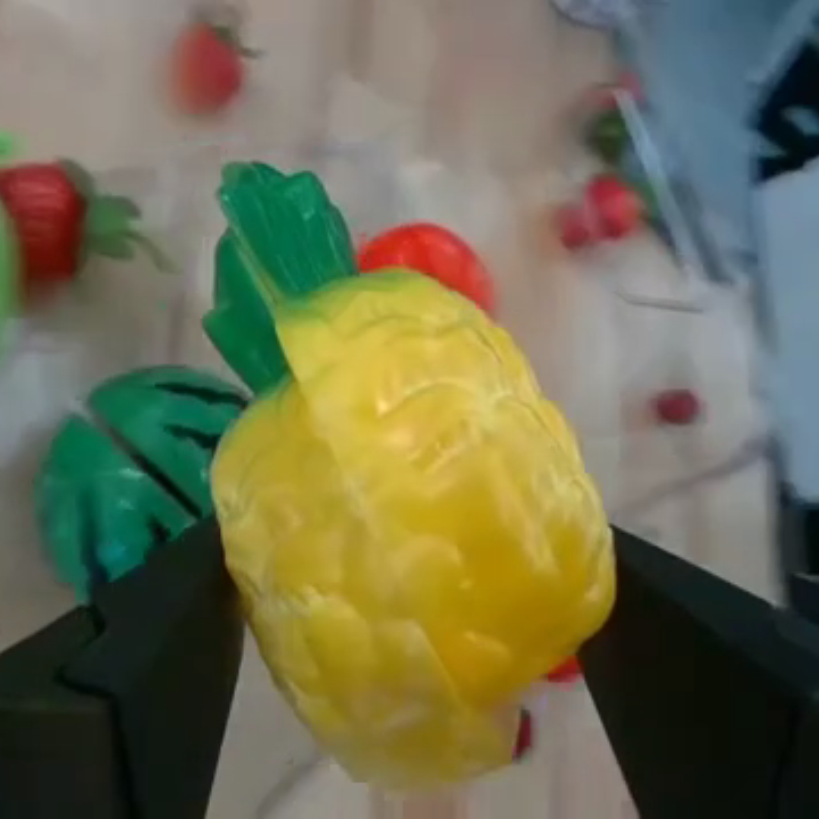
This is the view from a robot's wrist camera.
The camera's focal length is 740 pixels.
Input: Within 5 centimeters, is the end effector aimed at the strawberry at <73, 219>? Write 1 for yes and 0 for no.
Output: 0
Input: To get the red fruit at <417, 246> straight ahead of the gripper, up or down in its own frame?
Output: up
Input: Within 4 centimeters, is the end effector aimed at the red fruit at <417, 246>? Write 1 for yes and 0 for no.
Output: 1
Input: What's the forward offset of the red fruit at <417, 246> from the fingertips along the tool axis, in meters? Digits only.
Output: 0.156
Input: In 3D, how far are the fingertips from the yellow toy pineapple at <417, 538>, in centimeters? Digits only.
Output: 3.9
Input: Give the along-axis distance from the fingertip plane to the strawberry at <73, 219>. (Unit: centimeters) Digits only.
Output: 10.3
